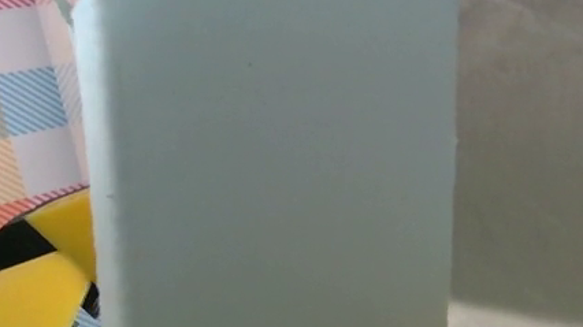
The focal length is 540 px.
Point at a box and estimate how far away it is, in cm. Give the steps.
Pixel: (274, 200)
Opposite edges: (95, 233), (450, 233)
Apparent span = 450 - 95 = 355 px
Physical span ≈ 4.2 cm
Distance = focal length × physical span / apparent span = 540 × 4.2 / 355 = 6.4 cm
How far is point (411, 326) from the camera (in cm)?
6.8
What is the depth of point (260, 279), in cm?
6.0
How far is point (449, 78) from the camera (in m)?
0.064
